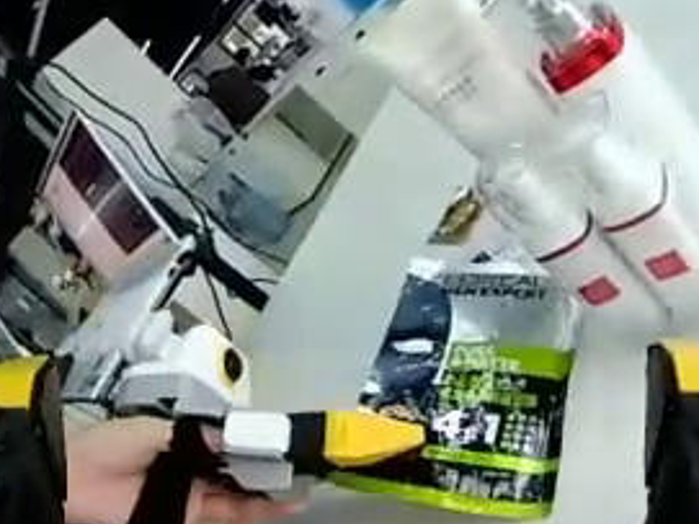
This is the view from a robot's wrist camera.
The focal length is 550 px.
Measure the red-capped bottle at (615,91) to the red-label bottle at (646,220), straight line. (in centimeters) Answer in JSON.
Answer: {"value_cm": 5.2}
Find the distance between the spot at (279,114) and the camera. (in centimeters) Answer in JSON.
Answer: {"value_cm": 372.5}
From the camera, how far is the spot at (125,465) in centimeters? Answer in JSON.
Answer: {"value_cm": 27.7}
Find the depth of the larger white tube at (455,58). (in centimeters) Answer in JSON.
Answer: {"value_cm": 21.6}
